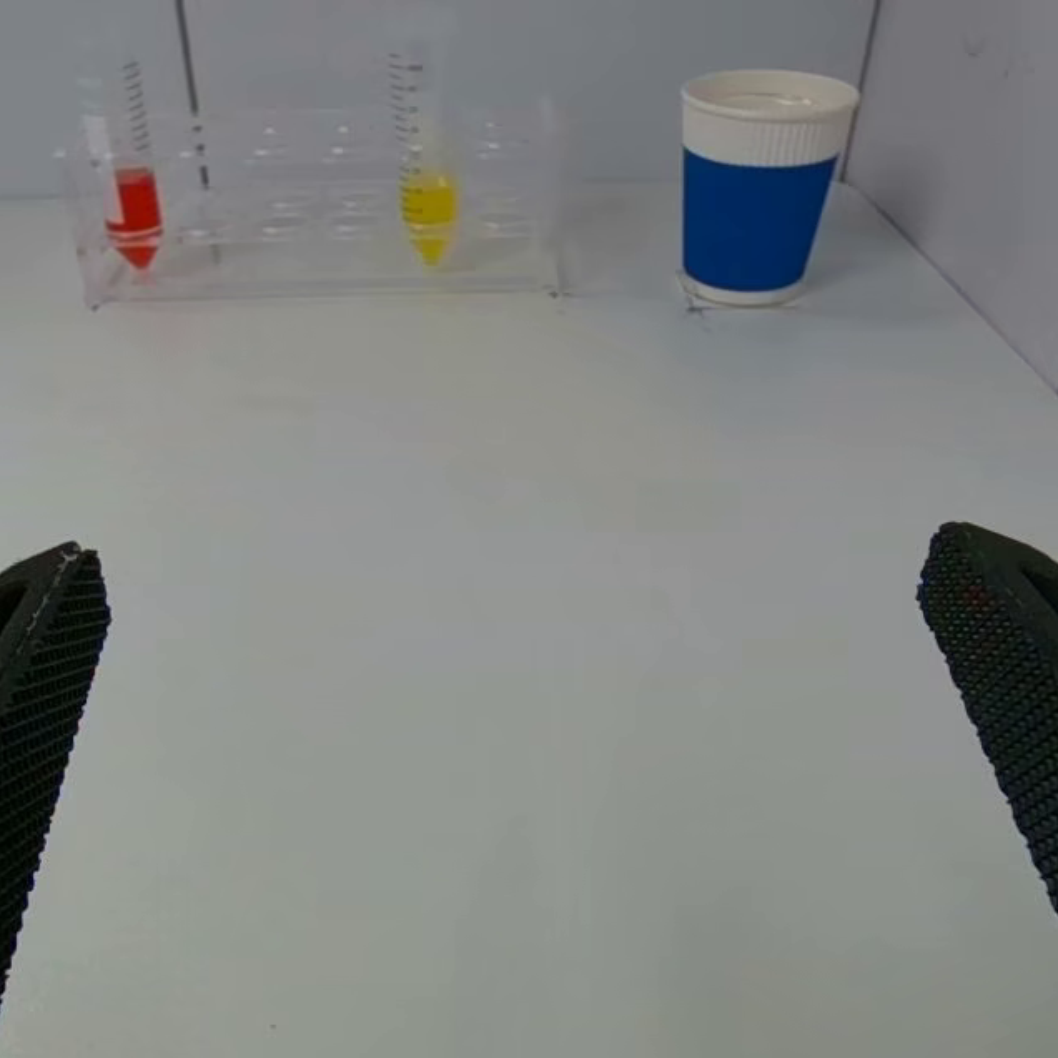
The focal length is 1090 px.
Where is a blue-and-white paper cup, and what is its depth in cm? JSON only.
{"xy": [766, 118], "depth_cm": 44.8}
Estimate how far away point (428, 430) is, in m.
0.43
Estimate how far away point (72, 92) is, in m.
0.64
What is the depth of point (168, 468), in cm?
40.9
